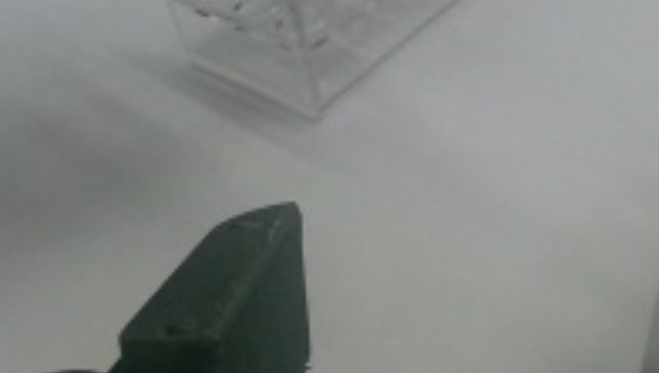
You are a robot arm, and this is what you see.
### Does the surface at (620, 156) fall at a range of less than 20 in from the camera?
Yes

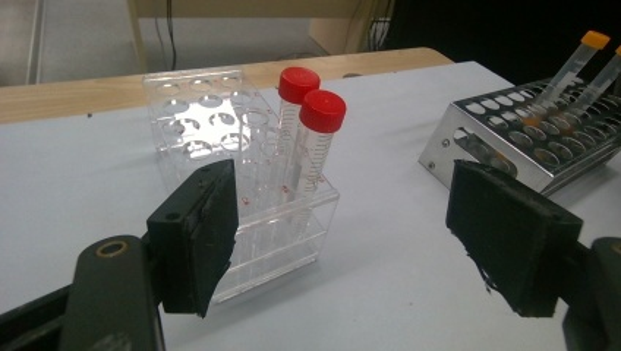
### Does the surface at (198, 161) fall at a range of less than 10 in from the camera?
Yes

